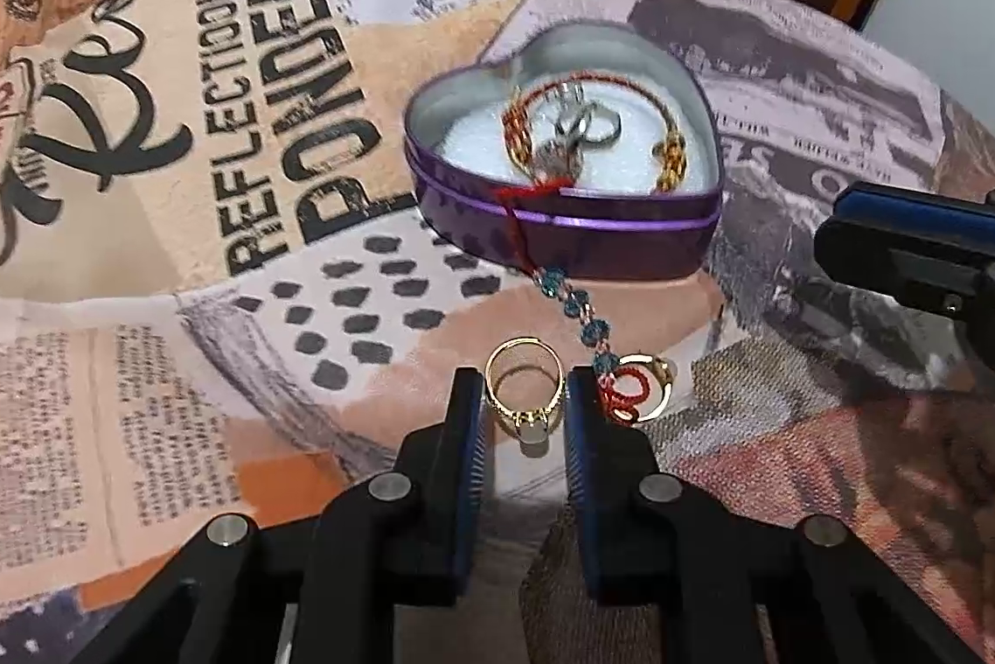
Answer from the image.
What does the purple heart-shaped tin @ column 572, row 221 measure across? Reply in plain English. A gripper closing on the purple heart-shaped tin @ column 572, row 221 needs an opening of about 0.094m.
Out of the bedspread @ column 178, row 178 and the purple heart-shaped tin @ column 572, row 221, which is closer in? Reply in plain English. Of the two, the bedspread @ column 178, row 178 and the purple heart-shaped tin @ column 572, row 221, the one nearest the camera is the purple heart-shaped tin.
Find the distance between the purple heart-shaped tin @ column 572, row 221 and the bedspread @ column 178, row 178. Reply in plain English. The distance of the purple heart-shaped tin @ column 572, row 221 from the bedspread @ column 178, row 178 is about 0.155m.
